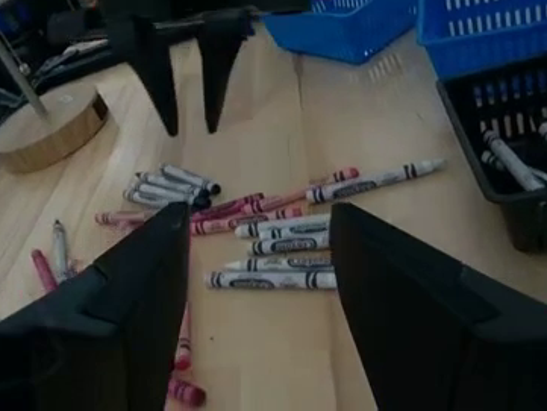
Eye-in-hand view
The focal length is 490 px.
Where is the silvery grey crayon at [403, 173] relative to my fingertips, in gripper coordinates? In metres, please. 0.108 m to the right, 0.072 m down, 0.196 m forward
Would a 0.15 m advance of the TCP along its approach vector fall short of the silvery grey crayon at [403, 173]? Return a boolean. True
